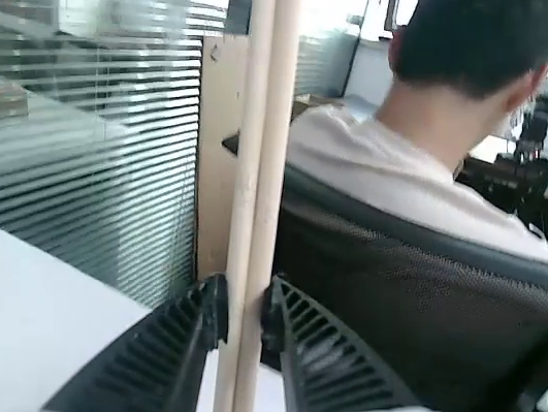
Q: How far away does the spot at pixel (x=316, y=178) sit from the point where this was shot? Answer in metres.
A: 0.525 metres
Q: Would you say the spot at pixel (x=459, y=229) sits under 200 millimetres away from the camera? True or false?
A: false
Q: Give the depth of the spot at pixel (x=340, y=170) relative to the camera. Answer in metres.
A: 0.537 metres
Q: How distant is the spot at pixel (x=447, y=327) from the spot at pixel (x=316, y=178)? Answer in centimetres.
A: 20.6 centimetres
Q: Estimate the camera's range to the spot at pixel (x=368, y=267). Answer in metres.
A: 0.504 metres
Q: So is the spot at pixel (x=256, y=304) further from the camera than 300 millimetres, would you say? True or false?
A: false
